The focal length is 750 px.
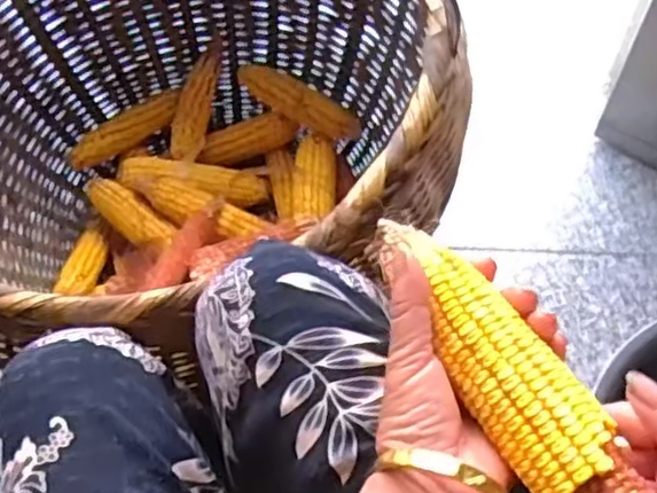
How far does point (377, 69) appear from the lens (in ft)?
2.697

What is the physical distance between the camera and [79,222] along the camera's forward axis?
0.885 metres

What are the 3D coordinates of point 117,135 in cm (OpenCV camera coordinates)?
(-24.5, -12.9, 88.4)

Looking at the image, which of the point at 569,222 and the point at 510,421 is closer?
the point at 510,421

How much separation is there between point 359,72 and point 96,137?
12.23 inches

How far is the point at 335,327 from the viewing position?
397 mm

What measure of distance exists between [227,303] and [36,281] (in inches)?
18.62

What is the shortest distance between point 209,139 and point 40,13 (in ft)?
0.720

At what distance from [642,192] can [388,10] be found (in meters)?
0.390

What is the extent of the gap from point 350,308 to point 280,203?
1.514 ft

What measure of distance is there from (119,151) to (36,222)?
0.128 metres

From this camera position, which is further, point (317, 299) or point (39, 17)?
point (39, 17)

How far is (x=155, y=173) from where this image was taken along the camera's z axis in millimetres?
826

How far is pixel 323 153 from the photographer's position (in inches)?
33.12

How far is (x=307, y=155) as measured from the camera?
2.755ft

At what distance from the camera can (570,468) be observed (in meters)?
0.318

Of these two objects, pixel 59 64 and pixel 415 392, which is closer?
pixel 415 392

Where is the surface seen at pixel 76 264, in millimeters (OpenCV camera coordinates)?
(-271, 19, 814)

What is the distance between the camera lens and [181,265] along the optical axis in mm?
749

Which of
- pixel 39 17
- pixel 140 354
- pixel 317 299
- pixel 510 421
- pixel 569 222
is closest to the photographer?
pixel 510 421

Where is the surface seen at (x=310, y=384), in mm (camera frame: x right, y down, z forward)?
(-9, 71, 385)

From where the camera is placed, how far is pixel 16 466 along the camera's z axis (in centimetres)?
39.7

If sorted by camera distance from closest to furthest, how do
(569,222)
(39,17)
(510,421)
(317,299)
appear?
(510,421) < (317,299) < (39,17) < (569,222)
